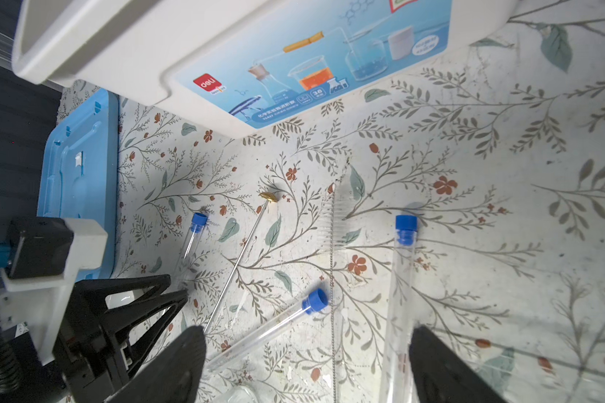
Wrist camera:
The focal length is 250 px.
- In a 1x2 grid whose cells are indexed by decreasing x, which cell contains the big white plastic tub located at 200,52, column 1 or column 0?
- column 1
- Would you need to subtract from the big white plastic tub located at 200,52's x-coordinate to reach the centre's x?
- no
